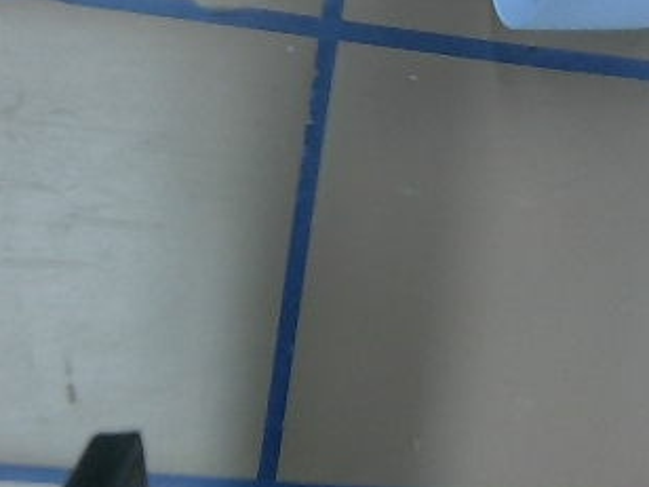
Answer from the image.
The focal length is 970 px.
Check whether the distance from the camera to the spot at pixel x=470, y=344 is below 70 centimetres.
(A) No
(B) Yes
(B) Yes
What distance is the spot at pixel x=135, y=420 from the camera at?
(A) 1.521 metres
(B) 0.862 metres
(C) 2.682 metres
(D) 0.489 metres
(D) 0.489 metres
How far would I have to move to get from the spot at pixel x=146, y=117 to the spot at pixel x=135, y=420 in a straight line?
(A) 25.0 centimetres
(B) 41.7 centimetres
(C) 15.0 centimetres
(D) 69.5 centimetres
(C) 15.0 centimetres
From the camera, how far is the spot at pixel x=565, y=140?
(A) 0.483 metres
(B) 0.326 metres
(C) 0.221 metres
(A) 0.483 metres
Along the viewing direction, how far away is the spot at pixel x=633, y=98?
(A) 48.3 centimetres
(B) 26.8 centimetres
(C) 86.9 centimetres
(A) 48.3 centimetres
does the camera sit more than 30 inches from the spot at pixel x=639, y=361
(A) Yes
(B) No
(B) No
